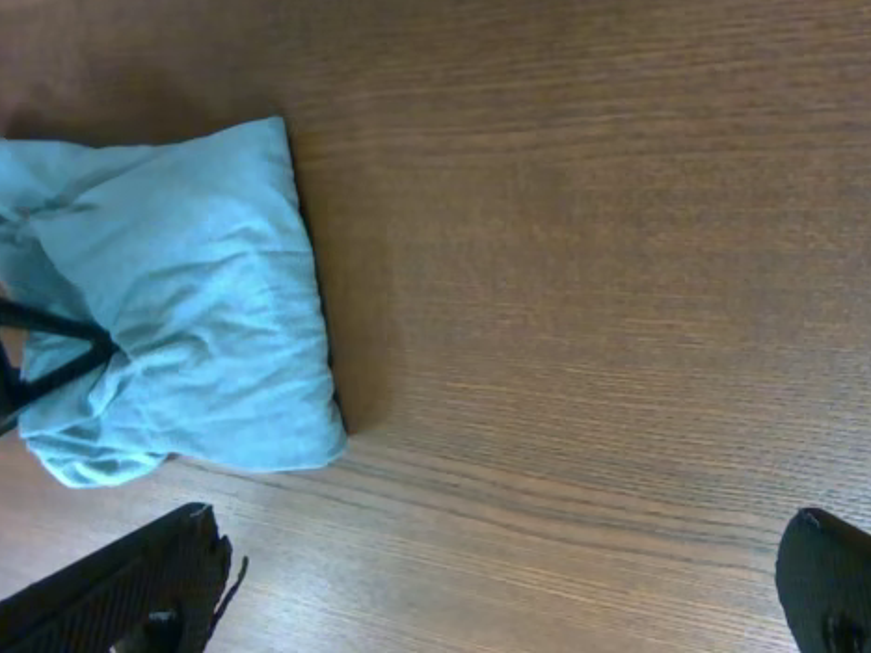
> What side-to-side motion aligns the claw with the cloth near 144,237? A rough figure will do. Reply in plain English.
Roughly 17 cm left.
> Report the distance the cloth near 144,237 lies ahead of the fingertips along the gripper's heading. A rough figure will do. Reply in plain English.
Roughly 21 cm ahead of the tips.
